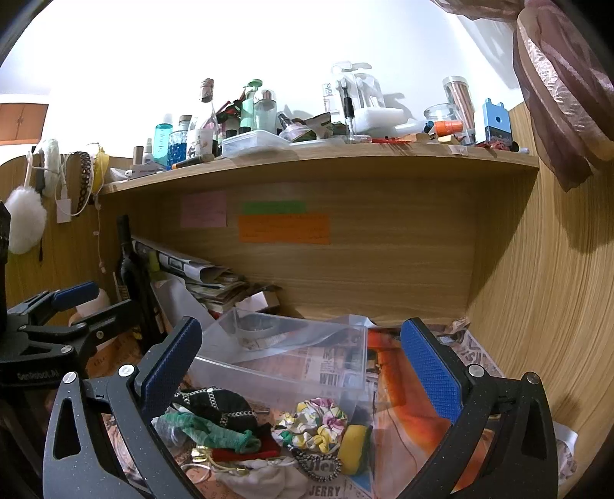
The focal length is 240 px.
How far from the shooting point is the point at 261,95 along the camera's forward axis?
34.5 cm

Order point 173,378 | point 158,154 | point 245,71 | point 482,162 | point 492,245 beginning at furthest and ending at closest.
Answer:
point 245,71
point 158,154
point 492,245
point 482,162
point 173,378

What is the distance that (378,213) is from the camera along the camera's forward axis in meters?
0.443

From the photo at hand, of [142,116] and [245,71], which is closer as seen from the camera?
[245,71]

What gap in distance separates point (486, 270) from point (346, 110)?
0.393 metres

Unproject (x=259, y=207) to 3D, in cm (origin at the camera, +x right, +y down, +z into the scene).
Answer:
(-9.1, -10.2, 50.5)

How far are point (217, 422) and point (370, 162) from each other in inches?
13.93

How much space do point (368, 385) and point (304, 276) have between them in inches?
10.47

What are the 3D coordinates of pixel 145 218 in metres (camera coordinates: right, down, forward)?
(-0.411, -0.093, 0.521)

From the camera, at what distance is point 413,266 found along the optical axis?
0.445m

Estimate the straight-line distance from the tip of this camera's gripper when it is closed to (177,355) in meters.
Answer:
0.071

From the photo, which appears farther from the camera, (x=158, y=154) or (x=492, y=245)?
(x=158, y=154)

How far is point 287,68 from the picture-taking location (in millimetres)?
432

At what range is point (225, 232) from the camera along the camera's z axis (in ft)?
1.767

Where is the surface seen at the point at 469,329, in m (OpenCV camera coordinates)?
(0.355, 0.160, 0.386)

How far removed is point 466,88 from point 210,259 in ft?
2.270

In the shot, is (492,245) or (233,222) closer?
(492,245)

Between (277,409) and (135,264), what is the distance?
357 millimetres

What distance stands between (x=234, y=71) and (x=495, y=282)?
2.444ft

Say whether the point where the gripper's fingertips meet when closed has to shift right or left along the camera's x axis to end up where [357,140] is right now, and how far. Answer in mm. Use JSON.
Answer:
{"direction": "right", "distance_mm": 62}

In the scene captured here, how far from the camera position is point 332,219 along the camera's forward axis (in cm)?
47.0

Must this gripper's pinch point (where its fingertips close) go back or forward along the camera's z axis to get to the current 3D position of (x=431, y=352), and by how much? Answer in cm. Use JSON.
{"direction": "back", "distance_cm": 5.2}

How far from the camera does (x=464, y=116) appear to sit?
26.3 centimetres

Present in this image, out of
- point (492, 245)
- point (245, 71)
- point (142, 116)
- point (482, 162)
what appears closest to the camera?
point (482, 162)

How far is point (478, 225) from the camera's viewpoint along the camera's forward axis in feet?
1.240

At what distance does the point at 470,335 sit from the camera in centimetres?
37.6

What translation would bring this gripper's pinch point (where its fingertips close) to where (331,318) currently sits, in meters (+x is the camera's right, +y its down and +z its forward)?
(0.068, 0.109, 0.385)
